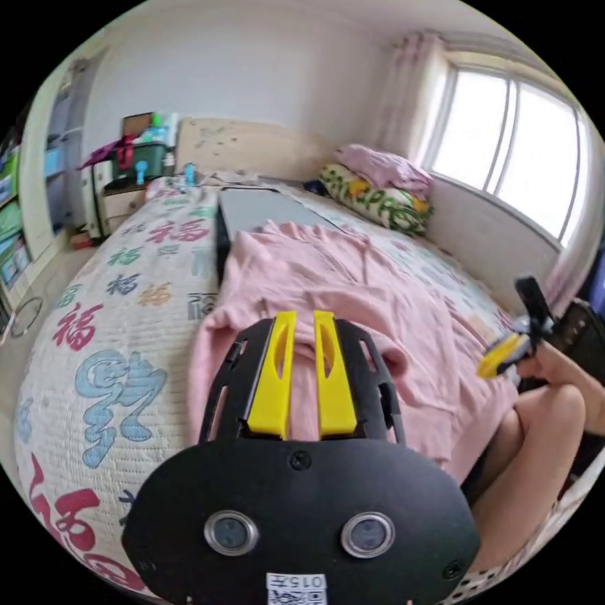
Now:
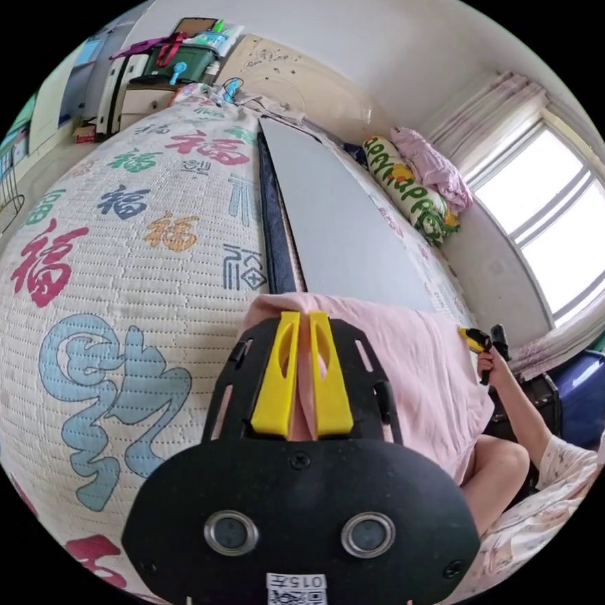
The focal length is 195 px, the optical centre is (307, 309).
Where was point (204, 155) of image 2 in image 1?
[174, 239]
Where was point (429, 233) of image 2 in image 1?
[407, 227]
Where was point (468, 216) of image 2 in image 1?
[435, 194]
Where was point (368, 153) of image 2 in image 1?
[325, 183]
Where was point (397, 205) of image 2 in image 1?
[366, 216]
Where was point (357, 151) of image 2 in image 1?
[316, 185]
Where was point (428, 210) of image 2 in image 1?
[393, 208]
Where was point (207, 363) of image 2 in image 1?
[178, 364]
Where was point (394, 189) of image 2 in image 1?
[357, 203]
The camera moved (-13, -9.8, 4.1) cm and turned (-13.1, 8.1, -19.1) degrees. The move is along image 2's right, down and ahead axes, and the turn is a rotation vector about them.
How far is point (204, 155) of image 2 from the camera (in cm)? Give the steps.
Match in image 1: (174, 239)
Lens distortion: too large to triangulate
Depth ≈ 34.0 cm
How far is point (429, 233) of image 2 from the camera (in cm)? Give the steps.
Match in image 1: (407, 227)
Lens distortion: too large to triangulate
Depth ≈ 131.0 cm
